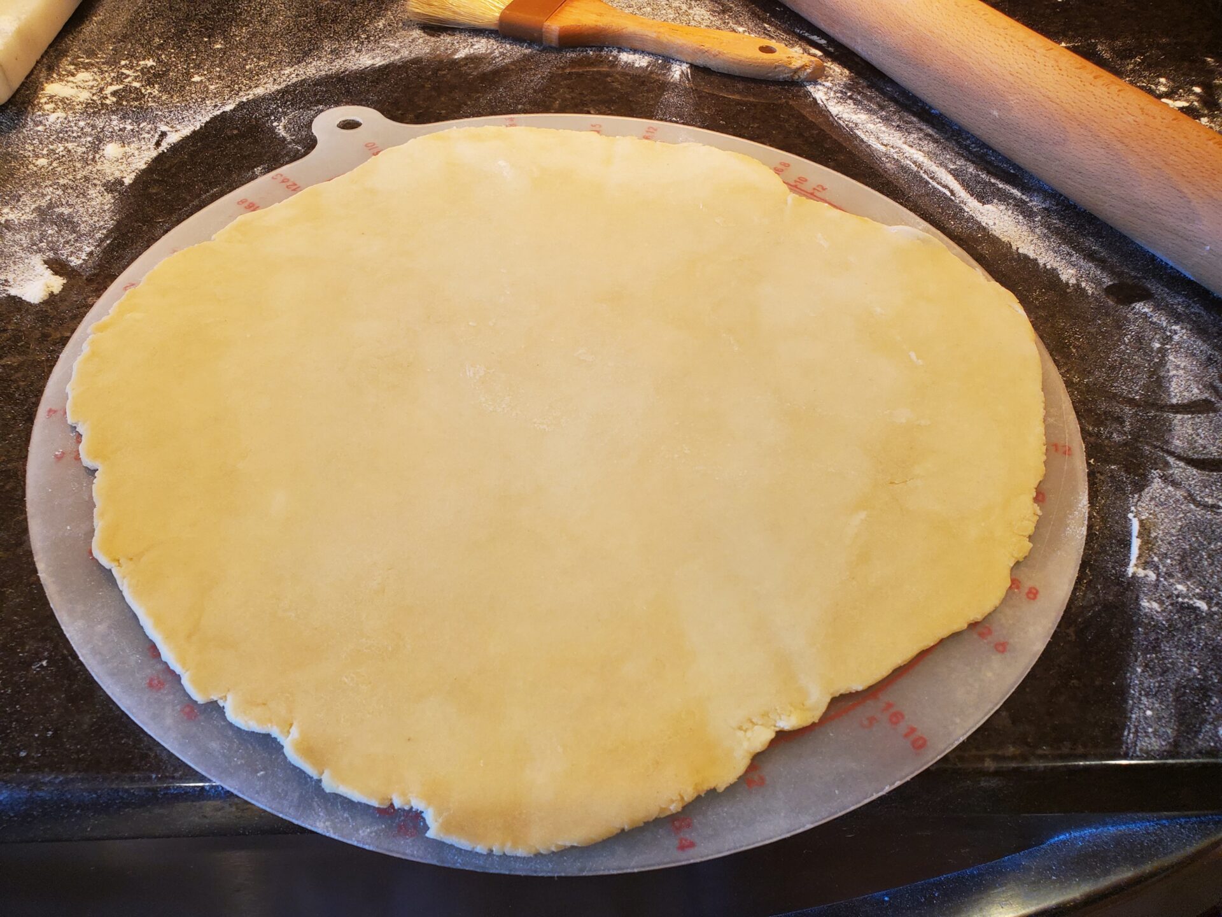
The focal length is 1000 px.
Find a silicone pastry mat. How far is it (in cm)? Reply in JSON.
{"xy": [694, 833], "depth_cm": 31.3}
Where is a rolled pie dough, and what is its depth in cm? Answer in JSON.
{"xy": [552, 472], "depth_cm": 36.7}
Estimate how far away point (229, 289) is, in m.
0.412
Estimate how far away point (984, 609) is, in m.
0.345
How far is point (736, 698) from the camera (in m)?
0.323
